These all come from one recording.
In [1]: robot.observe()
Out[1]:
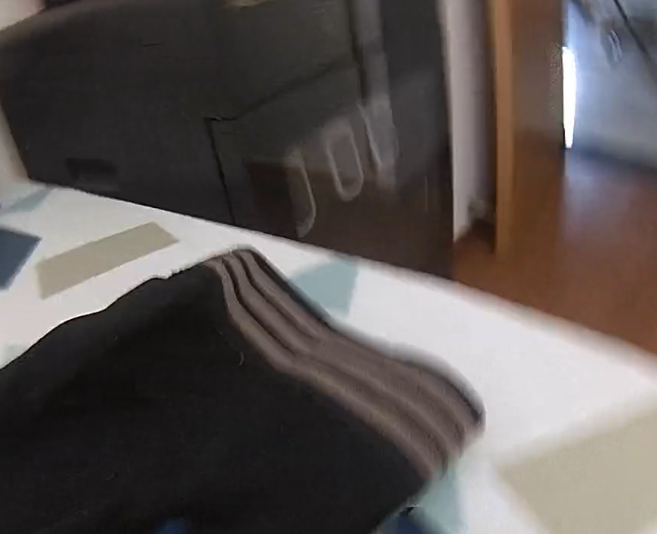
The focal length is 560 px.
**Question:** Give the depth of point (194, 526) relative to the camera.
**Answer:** 134 millimeters

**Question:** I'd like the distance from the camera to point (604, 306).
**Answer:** 1370 millimeters

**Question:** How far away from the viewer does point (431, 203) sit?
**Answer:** 592 millimeters

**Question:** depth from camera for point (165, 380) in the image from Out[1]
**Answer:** 188 millimeters

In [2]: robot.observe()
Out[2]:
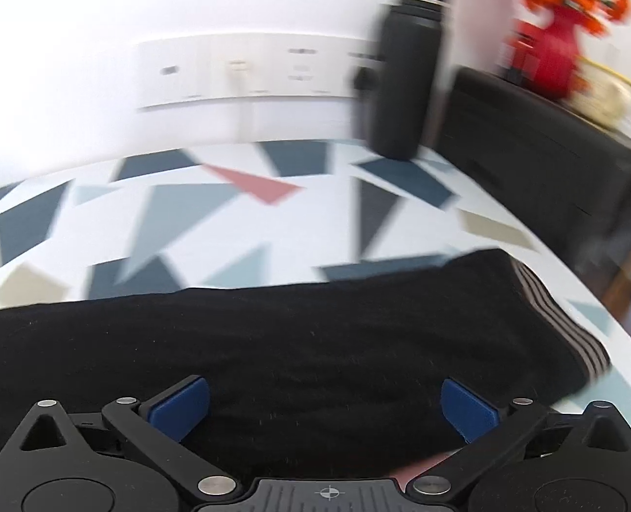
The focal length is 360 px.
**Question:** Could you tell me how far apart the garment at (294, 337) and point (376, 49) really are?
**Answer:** 401 millimeters

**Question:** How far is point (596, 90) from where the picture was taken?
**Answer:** 342 millimeters

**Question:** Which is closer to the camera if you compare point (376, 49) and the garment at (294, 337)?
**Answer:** the garment at (294, 337)

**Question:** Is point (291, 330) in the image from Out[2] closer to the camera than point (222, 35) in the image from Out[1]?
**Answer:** yes

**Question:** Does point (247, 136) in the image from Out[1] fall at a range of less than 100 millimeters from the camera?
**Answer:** no

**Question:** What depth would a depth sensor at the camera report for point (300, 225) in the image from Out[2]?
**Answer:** 328 millimeters

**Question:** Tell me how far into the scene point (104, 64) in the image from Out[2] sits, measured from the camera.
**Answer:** 362 millimeters

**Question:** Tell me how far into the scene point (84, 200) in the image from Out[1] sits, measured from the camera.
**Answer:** 396 millimeters

